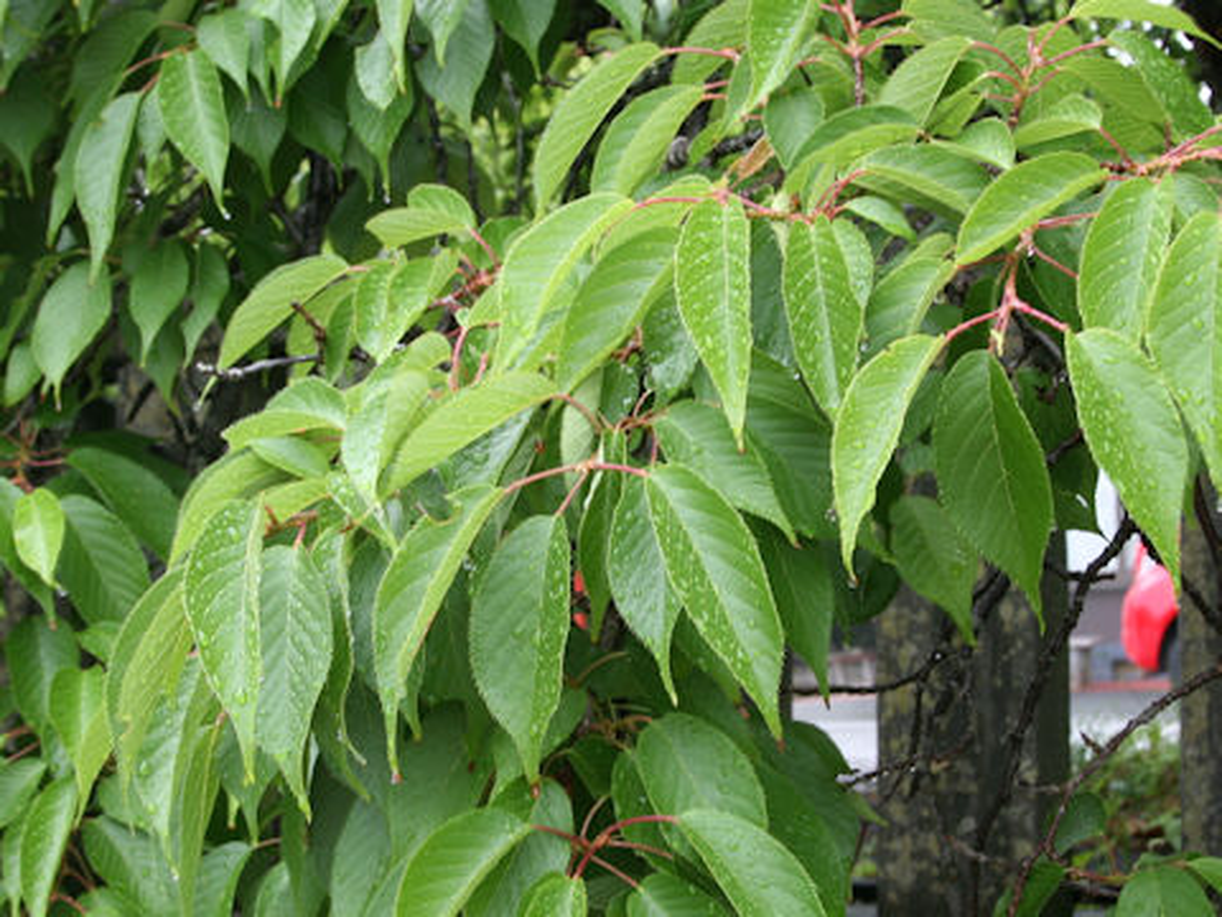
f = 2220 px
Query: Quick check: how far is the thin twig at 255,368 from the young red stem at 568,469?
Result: 26.5cm
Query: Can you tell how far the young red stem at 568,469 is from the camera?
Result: 72.2cm
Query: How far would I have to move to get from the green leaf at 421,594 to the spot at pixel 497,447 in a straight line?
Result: 6.8cm
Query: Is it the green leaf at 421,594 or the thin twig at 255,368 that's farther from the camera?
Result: the thin twig
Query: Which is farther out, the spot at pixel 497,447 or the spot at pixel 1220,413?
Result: the spot at pixel 497,447
